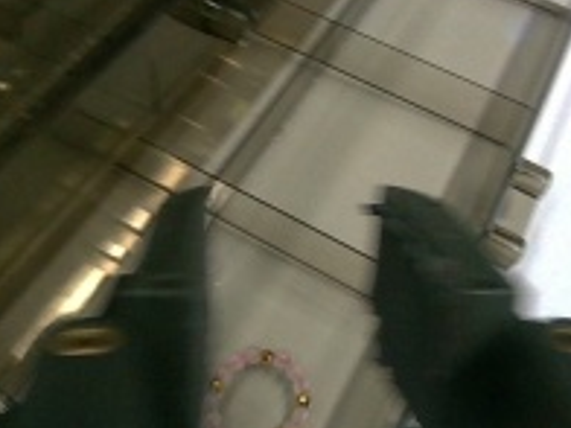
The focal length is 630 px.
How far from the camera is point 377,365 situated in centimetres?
16.0

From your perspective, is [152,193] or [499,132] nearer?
[152,193]

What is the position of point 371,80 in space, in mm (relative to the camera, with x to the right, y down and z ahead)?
(28, -44, 213)

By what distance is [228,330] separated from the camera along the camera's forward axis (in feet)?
0.527

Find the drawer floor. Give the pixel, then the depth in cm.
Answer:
(319, 176), 19.0 cm

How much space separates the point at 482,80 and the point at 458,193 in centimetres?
4.9

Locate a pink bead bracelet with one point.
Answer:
(260, 406)

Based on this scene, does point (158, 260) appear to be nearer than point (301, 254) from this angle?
Yes

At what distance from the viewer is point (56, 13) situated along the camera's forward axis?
102 mm

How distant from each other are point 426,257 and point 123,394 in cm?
4.1

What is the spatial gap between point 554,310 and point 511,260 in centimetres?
2.3

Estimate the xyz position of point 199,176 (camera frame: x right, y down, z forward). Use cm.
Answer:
(-2.6, -1.1, 18.5)

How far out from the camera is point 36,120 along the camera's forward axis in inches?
4.28

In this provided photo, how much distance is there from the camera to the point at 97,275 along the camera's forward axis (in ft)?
0.539

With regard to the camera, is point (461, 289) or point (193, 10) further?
point (193, 10)

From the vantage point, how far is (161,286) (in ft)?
0.253

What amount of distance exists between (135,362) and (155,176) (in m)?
0.115

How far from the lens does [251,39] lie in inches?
8.59

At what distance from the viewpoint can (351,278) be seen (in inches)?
6.75
